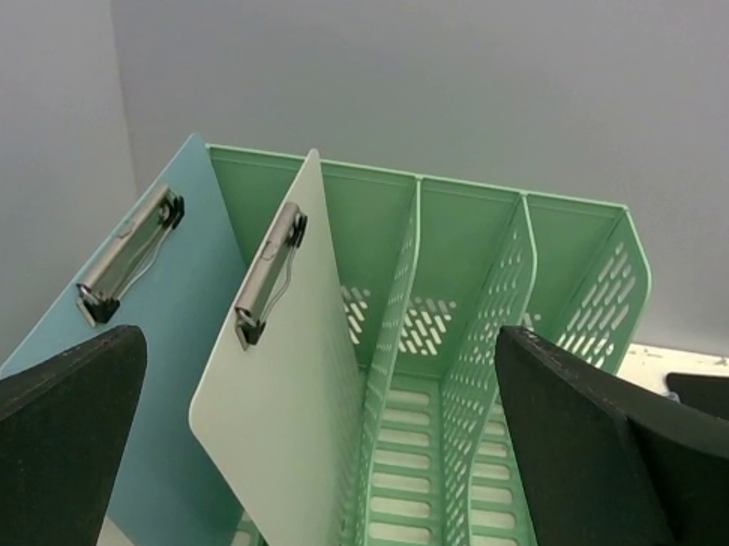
1. How far back from the lens is pixel (71, 386)? Report lengths in meters. Leave out the unit.
0.108
2. If I'm looking through this camera, how far away is pixel (411, 123)? Report lengths in meters. Leave out the unit.
0.535
3. what depth is pixel (503, 218) at
Report lengths in meters. Leave out the unit.
0.456
